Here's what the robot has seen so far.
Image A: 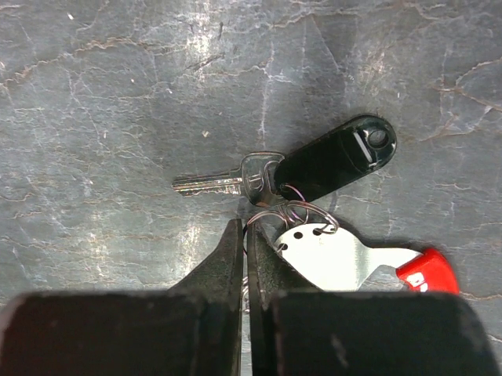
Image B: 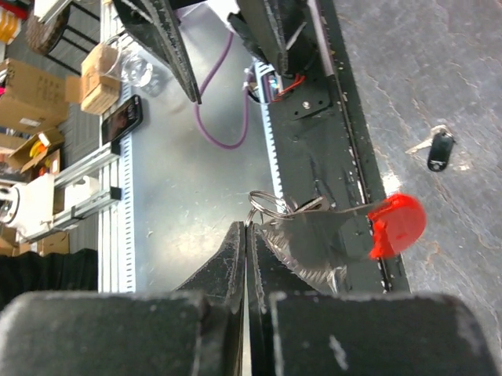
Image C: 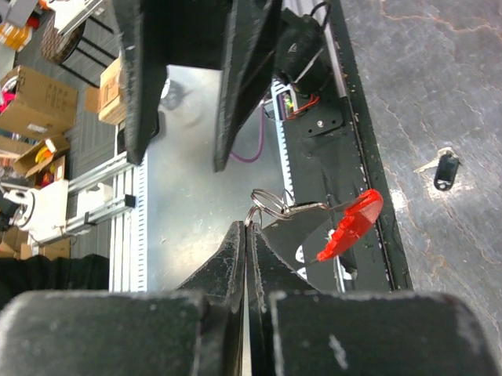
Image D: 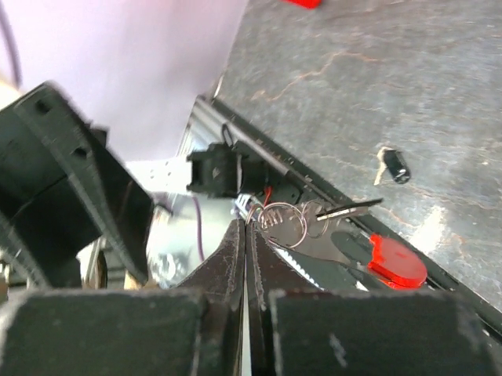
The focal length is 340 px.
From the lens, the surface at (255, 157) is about 63 cm away.
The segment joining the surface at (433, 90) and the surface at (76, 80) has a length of 63 cm.
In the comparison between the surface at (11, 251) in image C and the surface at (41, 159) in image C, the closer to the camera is the surface at (11, 251) in image C.
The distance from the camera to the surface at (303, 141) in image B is 50 cm.
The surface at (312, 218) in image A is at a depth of 15 cm.
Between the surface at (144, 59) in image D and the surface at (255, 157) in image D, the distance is 32 cm.
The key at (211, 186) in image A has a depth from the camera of 15 cm.
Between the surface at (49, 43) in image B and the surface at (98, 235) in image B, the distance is 126 cm.
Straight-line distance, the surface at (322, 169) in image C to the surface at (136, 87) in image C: 40 cm.
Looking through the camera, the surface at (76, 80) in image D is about 66 cm away.
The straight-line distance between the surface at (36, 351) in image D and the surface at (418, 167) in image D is 45 cm.
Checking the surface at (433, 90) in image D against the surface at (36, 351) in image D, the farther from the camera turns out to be the surface at (433, 90) in image D.
